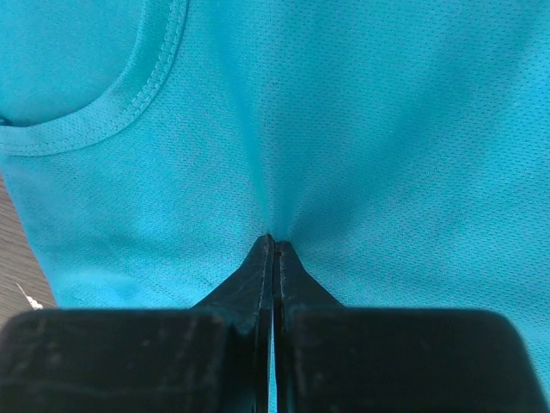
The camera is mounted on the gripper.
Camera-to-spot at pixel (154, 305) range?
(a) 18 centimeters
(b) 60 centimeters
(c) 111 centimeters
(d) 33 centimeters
(a) 18 centimeters
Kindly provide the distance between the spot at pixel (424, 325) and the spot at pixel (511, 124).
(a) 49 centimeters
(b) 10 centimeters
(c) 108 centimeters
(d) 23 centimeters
(b) 10 centimeters
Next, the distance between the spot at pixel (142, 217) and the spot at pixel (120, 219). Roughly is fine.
1 centimeter.
